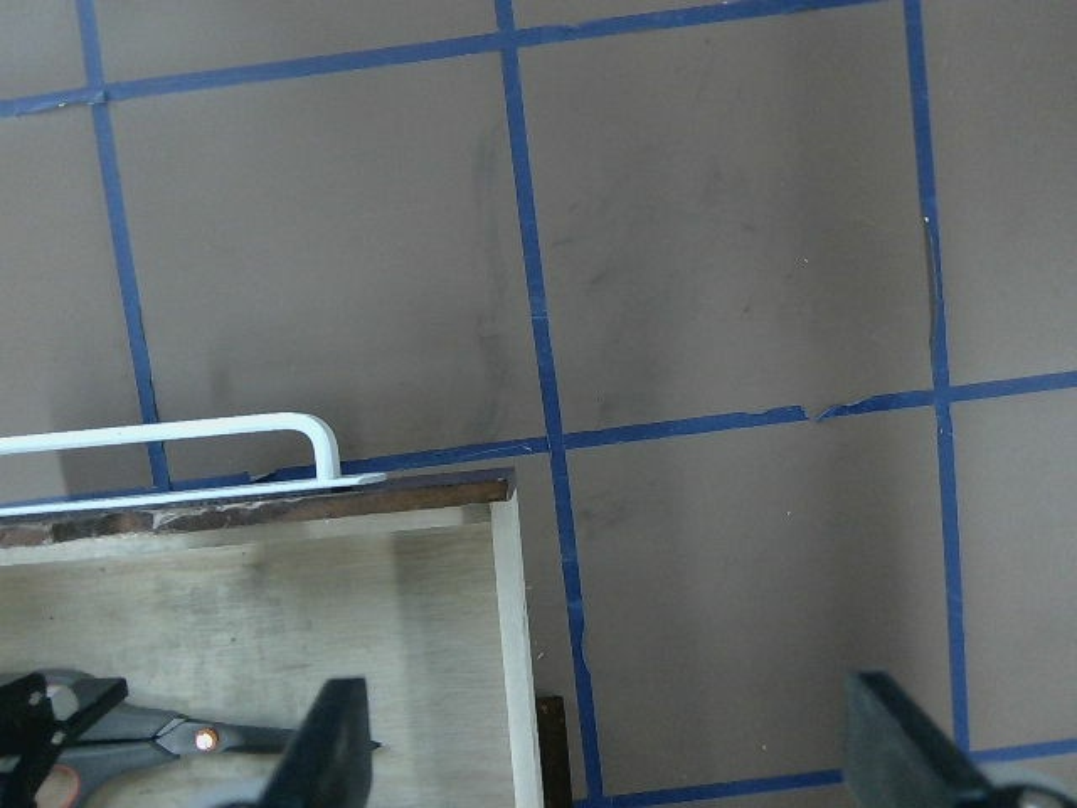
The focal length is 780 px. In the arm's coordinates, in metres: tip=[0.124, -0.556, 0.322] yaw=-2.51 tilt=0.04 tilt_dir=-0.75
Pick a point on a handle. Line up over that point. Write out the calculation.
Handle: at (275, 421)
Going straight down, the gripper lands at: (567, 471)
Offset right in the picture ≈ -0.127 m
Offset up in the picture ≈ 0.045 m
Picture right, in the arm's axes = (cos(yaw), sin(yaw)) = (cos(-2.51), sin(-2.51)) = (-0.807, -0.590)
Picture up, in the arm's axes = (-sin(yaw), cos(yaw)) = (0.590, -0.807)
Move = offset right × picture right + offset up × picture up = -0.127 × (-0.807, -0.590) + 0.045 × (0.590, -0.807) = (0.129, 0.039) m
Target = tip + move = (0.124, -0.556) + (0.129, 0.039) = (0.253, -0.517) m
Length of the move = √(0.129² + 0.039²) = 0.135 m
Lined up before the move (within 0.02 m)? 0.135 ≥ 0.02, so no
